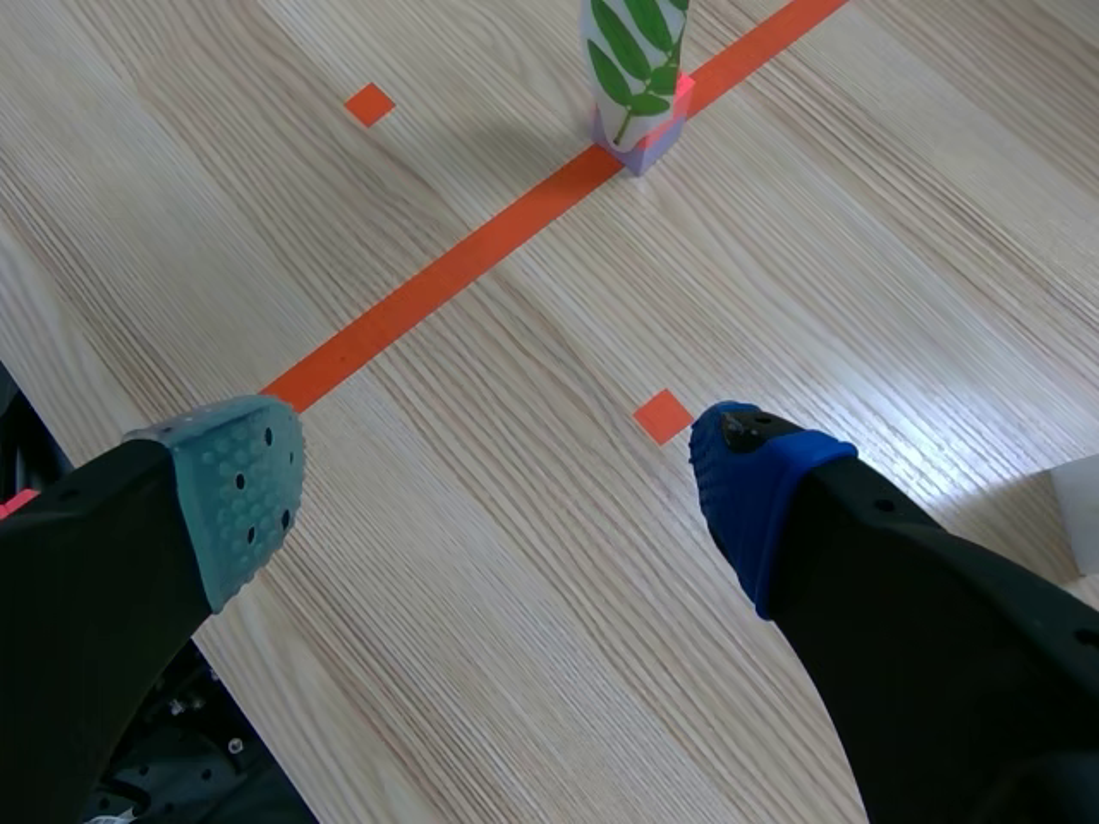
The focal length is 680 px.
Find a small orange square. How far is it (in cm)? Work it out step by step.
Pixel: (661, 416)
Edge pixels: (646, 430), (680, 404)
Apparent size = √((680 − 646)² + (430 − 404)²) = 43 px
Real size ≈ 2.0 cm
Depth = focal length × real size / apparent size = 680 × 2.0 / 43 = 31.6 cm
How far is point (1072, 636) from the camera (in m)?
0.063
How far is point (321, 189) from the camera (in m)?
0.331
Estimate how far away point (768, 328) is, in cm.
31.4
